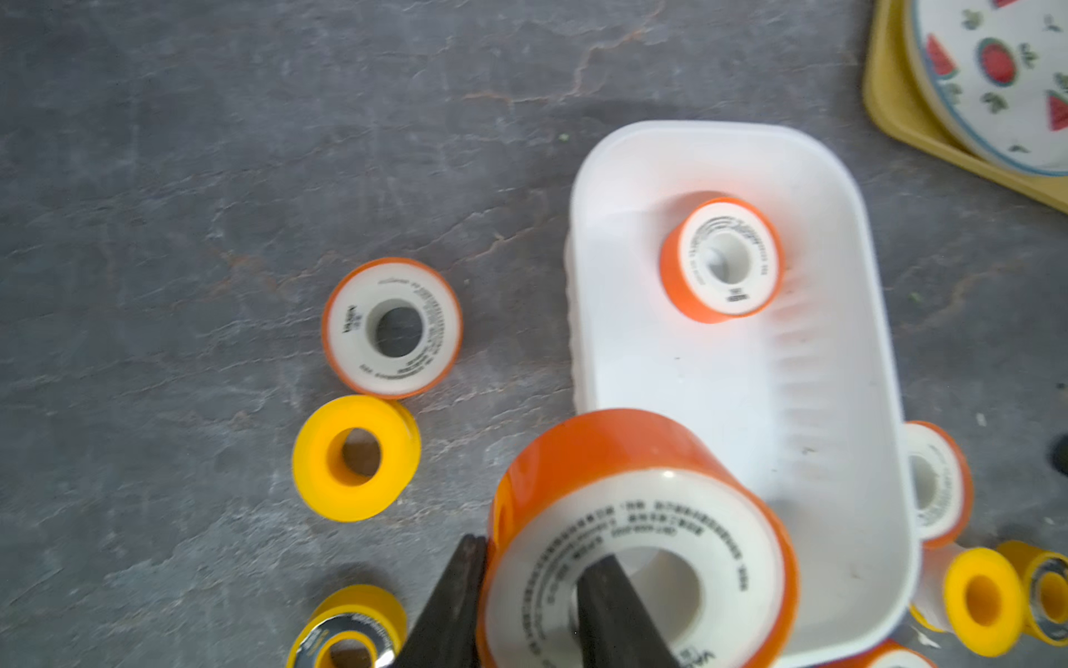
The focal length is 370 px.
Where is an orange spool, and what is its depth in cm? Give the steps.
Location: (721, 254)
Opposite edges: (677, 307), (769, 222)
Size in pixels = √((769 − 677)² + (307 − 222)²) = 125 px
Real size ≈ 7.6 cm
Depth = focal length × real size ÷ size in pixels = 370 × 7.6 ÷ 125 = 22.5 cm
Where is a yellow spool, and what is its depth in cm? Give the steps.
Location: (342, 495)
Opposite edges: (294, 447), (415, 470)
Size in pixels = √((415 − 294)² + (470 − 447)²) = 123 px
Real size ≈ 6.0 cm
Depth = focal length × real size ÷ size in pixels = 370 × 6.0 ÷ 123 = 18.0 cm
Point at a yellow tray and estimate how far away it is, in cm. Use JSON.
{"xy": [895, 103], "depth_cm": 28.4}
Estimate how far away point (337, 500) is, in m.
0.18
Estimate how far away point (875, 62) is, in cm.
28.4
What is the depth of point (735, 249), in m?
0.23
